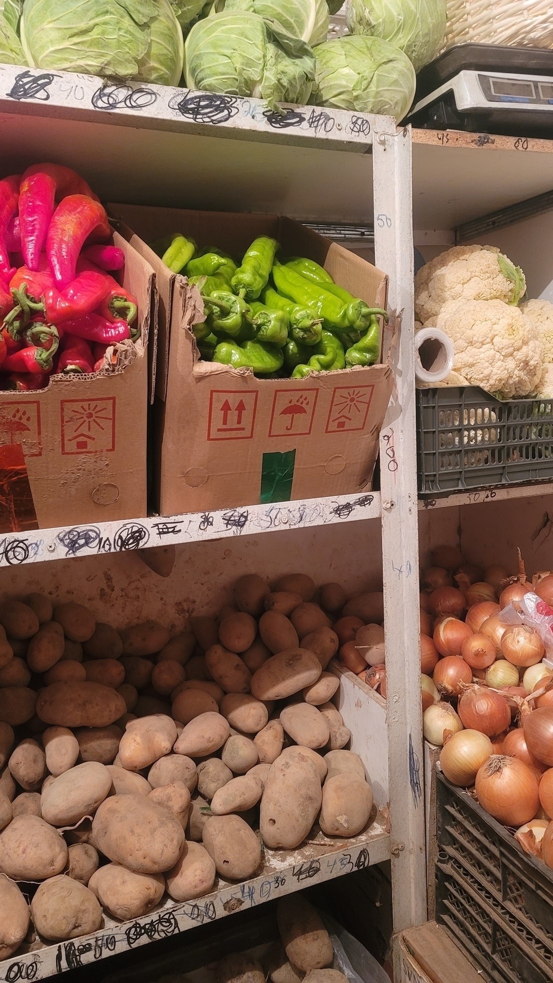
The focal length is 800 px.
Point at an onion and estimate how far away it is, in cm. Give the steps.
Position in the image: (508, 789)
Endpoints: (489, 758), (528, 822)
Apparent span = √((528 − 489)² + (822 − 758)²) = 75 px
Actual span ≈ 9.3 cm
Depth = focal length × actual span / apparent span = 800 × 9.3 / 75 = 99.2 cm
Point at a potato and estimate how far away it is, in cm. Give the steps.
Position in the image: (289, 803)
Endpoints: (278, 847), (299, 758)
Apparent span = √((299 − 278)² + (847 − 758)²) = 91 px
Actual span ≈ 11.6 cm
Depth = focal length × actual span / apparent span = 800 × 11.6 / 91 = 102.0 cm
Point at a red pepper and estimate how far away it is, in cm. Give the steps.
Position in the image: (73, 234)
Endpoints: (56, 285), (88, 197)
Apparent span = √((88 − 56)² + (285 − 197)²) = 94 px
Actual span ≈ 10.3 cm
Depth = focal length × actual span / apparent span = 800 × 10.3 / 94 = 87.7 cm
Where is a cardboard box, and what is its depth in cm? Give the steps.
Position in the image: (245, 408)
Endpoints: (201, 213), (290, 496)
Apparent span = √((290 − 201)² + (496 − 213)²) = 297 px
Actual span ≈ 34.1 cm
Depth = focal length × actual span / apparent span = 800 × 34.1 / 297 = 91.9 cm
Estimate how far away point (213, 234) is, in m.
1.173
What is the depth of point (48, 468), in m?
0.828
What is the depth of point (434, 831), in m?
1.106
